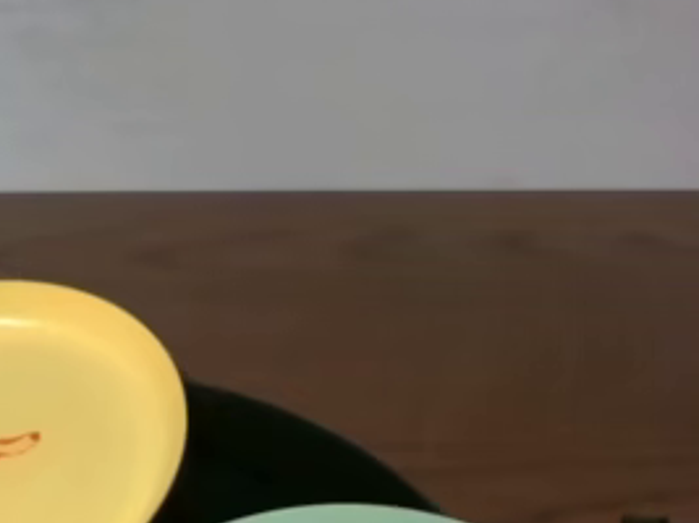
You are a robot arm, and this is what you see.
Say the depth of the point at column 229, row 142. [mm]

That's 593 millimeters.

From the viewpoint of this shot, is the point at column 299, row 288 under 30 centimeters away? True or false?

False

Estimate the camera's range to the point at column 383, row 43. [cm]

That's 56.8 centimeters.

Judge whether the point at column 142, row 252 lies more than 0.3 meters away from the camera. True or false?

True

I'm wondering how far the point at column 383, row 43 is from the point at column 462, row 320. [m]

Roughly 0.197 meters in a straight line.

